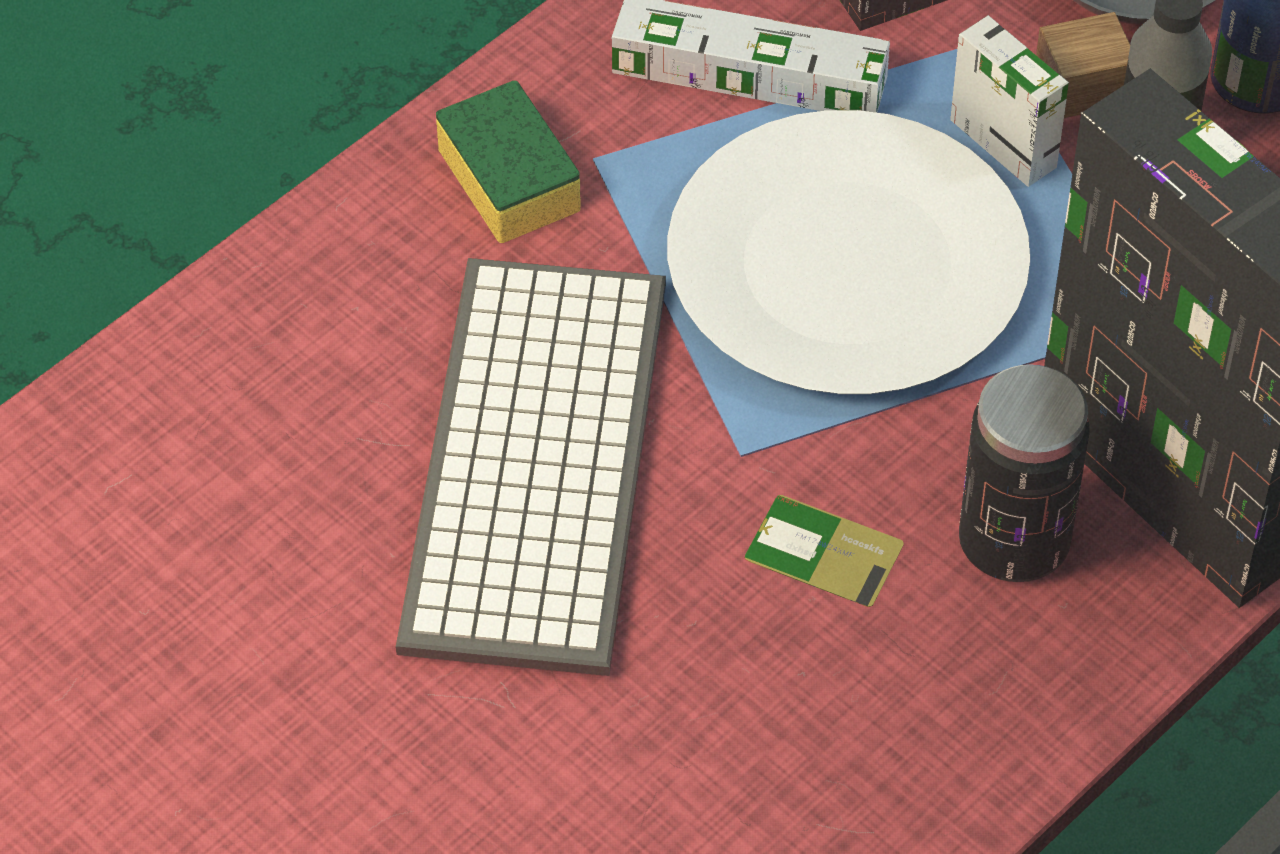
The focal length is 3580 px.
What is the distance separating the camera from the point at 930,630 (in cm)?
218.0

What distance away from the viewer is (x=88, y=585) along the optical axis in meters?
2.202

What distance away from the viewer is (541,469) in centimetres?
222.8

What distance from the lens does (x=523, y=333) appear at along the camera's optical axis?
7.526 ft

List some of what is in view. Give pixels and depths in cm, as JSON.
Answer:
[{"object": "keyboard", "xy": [534, 468], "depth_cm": 223.2}]

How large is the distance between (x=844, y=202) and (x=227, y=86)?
143.6cm

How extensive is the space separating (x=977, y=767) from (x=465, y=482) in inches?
14.42

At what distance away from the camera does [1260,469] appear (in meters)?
2.079

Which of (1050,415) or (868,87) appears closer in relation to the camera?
(1050,415)

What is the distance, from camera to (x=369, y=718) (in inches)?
84.46

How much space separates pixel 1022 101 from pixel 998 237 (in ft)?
0.295

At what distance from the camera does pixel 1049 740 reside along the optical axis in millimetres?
2135

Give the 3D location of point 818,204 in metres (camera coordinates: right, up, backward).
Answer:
(0.118, 0.147, -2.368)

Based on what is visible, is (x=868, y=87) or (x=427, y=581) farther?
(x=868, y=87)

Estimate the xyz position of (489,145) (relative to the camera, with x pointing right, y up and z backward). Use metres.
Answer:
(-0.099, 0.185, -2.355)

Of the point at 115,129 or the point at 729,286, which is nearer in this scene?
the point at 729,286

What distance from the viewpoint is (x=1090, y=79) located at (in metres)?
2.392

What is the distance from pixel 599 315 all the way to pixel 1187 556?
0.405 m
